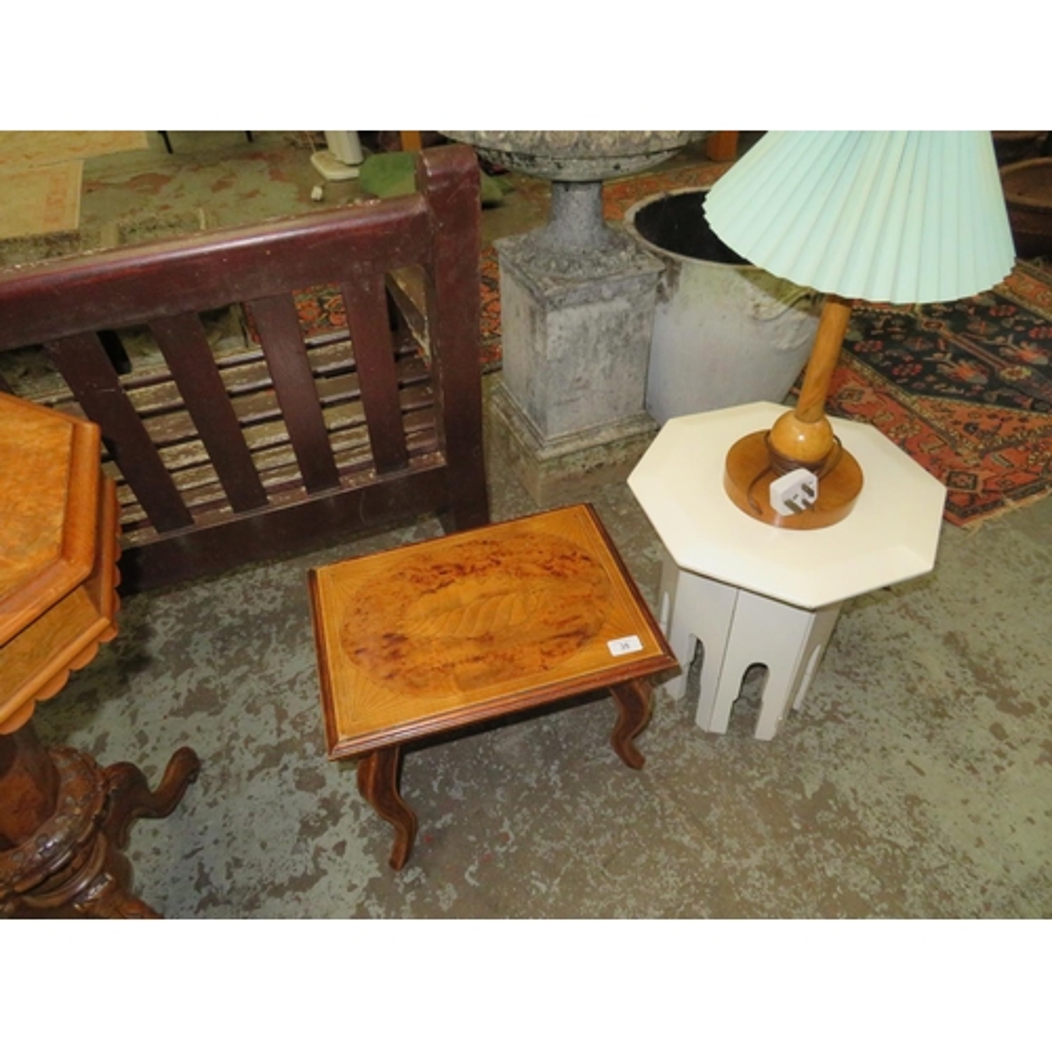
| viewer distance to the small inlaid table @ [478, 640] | 110.1 cm |
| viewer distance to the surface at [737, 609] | 118.1 cm |
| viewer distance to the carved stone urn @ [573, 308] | 146.1 cm |
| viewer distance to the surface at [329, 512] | 135.8 cm |
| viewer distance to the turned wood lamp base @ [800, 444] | 109.6 cm |
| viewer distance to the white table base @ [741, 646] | 122.6 cm |
